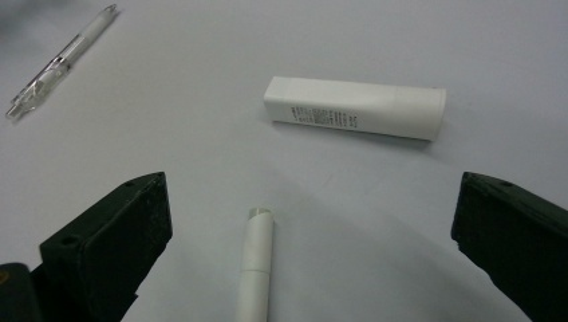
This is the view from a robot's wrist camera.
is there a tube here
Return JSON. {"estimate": true}
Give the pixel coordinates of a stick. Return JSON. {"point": [259, 267]}
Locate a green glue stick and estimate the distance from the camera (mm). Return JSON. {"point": null, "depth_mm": null}
